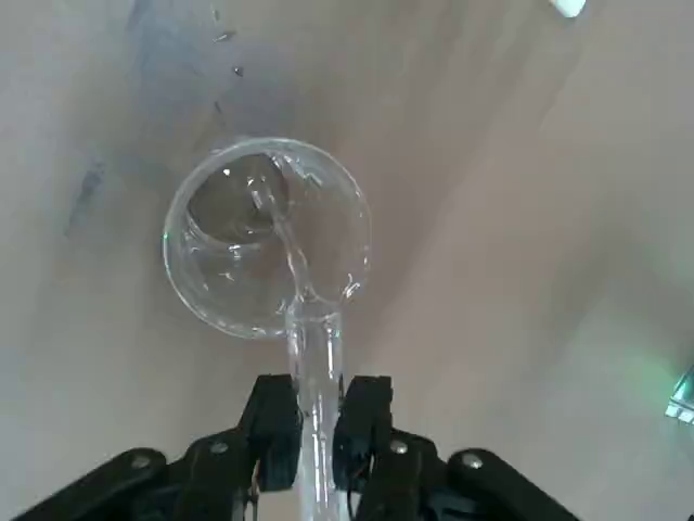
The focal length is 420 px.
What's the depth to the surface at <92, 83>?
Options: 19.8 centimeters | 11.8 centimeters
19.8 centimeters
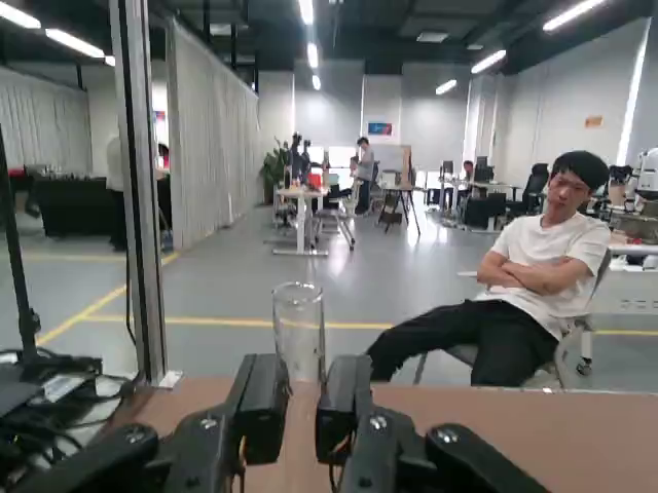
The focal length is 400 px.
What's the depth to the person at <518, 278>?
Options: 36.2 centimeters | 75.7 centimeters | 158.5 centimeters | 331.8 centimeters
158.5 centimeters
